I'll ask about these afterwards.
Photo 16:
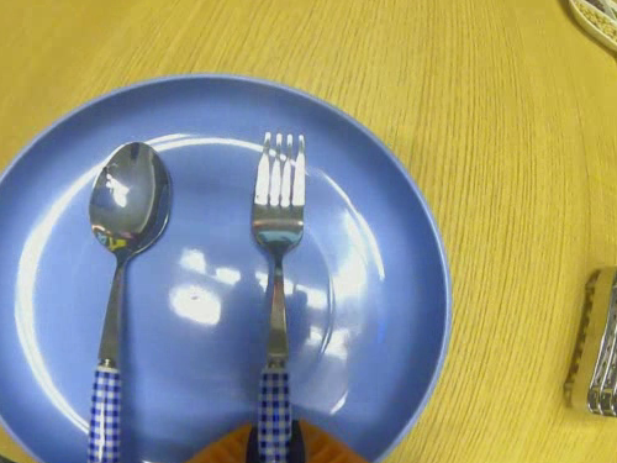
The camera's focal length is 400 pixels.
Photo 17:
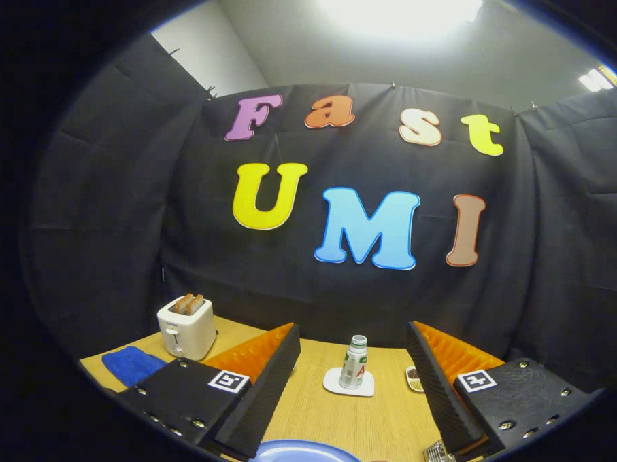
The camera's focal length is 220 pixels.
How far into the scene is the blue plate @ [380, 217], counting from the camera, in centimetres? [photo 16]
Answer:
18.7 cm
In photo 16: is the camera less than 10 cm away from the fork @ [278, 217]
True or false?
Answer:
false
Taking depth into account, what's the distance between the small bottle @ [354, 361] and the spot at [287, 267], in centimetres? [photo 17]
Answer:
53.0 cm
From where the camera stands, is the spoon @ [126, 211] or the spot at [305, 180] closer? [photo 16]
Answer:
the spoon @ [126, 211]
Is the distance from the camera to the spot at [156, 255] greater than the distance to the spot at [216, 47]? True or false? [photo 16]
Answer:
false
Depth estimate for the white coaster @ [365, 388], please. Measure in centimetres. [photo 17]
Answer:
48.9 cm
